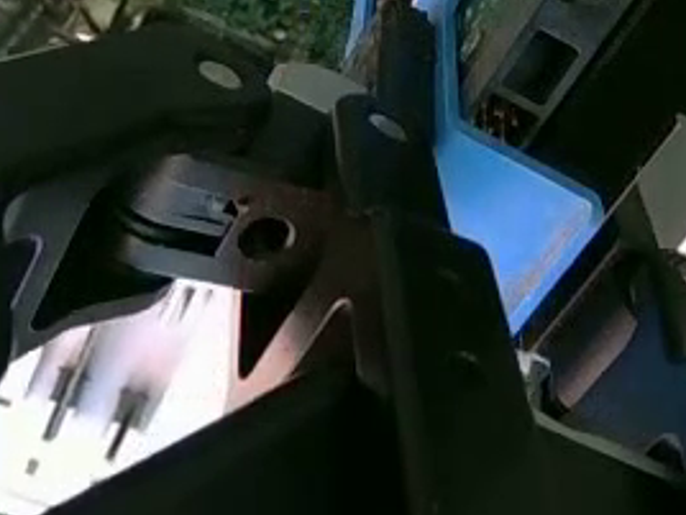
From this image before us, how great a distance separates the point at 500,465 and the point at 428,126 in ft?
0.193

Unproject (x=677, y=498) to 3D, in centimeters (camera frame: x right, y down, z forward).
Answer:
(3.0, 2.1, 9.0)

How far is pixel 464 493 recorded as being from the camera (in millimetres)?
73

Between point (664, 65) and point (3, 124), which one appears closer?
point (3, 124)

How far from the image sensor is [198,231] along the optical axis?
0.107m

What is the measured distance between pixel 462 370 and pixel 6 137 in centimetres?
4.4

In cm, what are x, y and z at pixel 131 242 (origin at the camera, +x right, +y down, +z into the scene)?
(-2.1, -0.2, 10.5)

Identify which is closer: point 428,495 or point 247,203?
point 428,495

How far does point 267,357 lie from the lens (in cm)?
10.8

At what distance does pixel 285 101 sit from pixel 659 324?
50 mm

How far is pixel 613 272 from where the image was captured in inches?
5.13

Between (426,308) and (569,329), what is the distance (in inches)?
1.97

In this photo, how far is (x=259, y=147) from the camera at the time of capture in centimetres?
11.1

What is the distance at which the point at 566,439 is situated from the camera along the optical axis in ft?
0.296

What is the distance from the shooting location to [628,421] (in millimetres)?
113

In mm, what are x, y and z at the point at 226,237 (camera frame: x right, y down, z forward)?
(-12, -2, 108)

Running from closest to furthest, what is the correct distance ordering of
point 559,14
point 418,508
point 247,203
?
point 418,508 → point 247,203 → point 559,14

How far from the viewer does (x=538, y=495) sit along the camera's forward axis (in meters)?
0.076

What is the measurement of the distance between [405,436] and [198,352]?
510mm

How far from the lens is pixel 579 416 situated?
0.126 metres

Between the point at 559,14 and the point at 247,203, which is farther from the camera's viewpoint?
the point at 559,14

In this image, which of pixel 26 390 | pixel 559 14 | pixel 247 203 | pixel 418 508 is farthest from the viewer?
pixel 26 390

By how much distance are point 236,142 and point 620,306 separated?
53 millimetres
